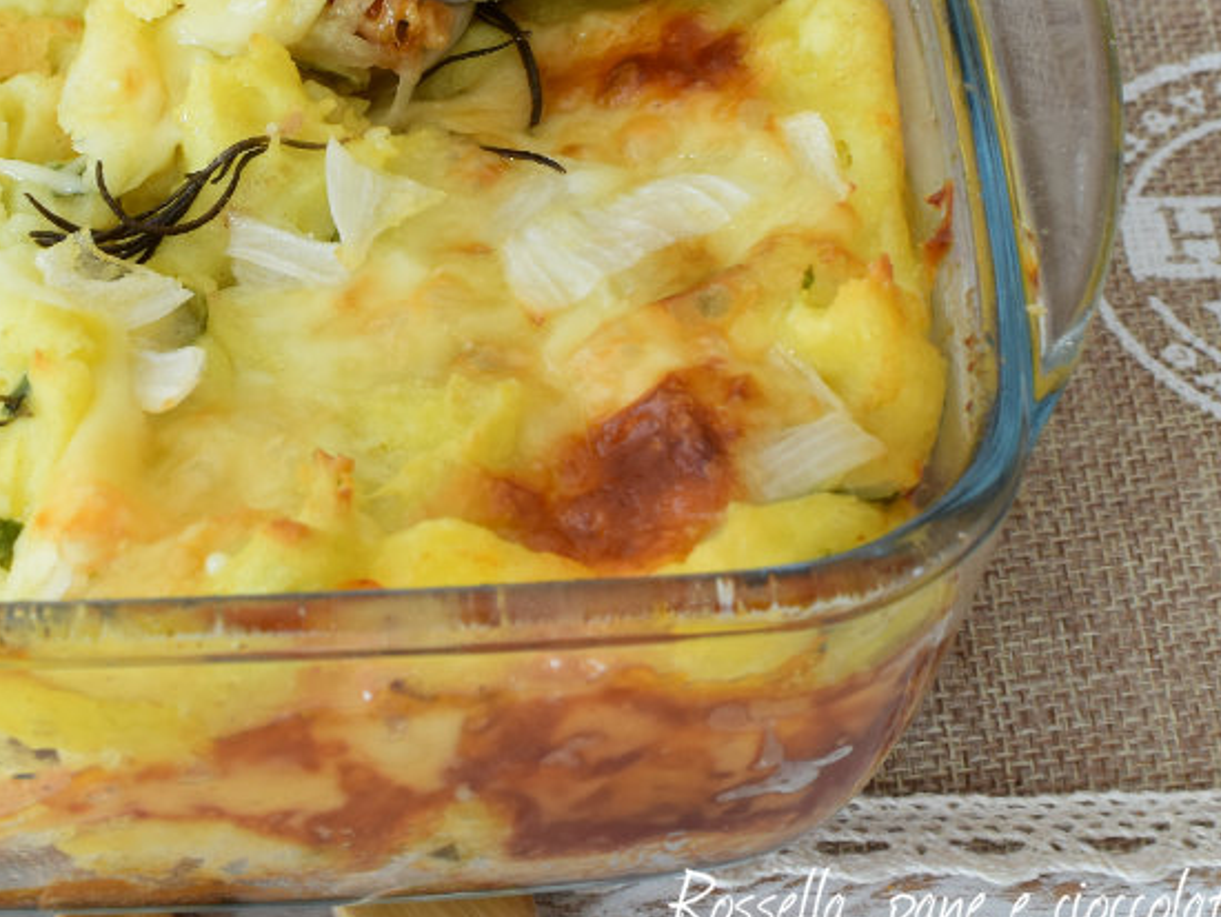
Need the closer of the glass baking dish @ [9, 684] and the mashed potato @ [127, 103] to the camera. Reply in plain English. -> Checking the glass baking dish @ [9, 684] against the mashed potato @ [127, 103], the one with less depth is the glass baking dish.
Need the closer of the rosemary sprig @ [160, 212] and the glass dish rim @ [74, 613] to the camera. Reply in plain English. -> Checking the rosemary sprig @ [160, 212] against the glass dish rim @ [74, 613], the one with less depth is the glass dish rim.
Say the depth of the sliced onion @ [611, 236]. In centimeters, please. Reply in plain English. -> In camera coordinates, the sliced onion @ [611, 236] has a depth of 42.9 cm.
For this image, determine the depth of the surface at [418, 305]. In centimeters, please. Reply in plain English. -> The surface at [418, 305] sits 42.7 cm from the camera.
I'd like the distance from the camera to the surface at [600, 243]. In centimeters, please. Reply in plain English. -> Relative to the camera, the surface at [600, 243] sits at a depth of 42.8 cm.
